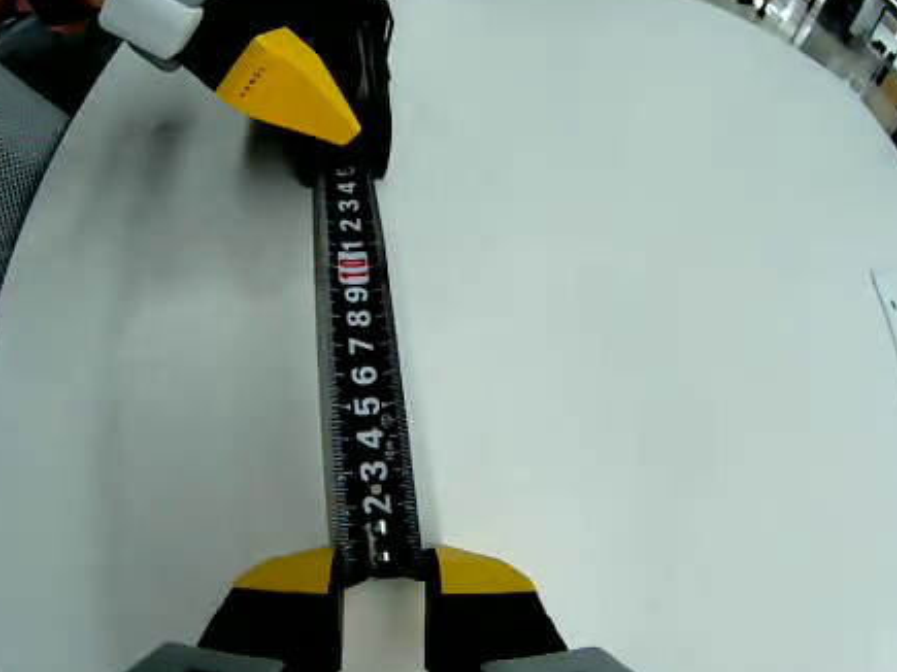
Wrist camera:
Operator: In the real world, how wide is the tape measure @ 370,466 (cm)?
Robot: A gripper closing on the tape measure @ 370,466 needs an opening of about 2 cm.
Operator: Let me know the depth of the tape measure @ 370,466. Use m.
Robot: The camera sees the tape measure @ 370,466 at a depth of 0.11 m.
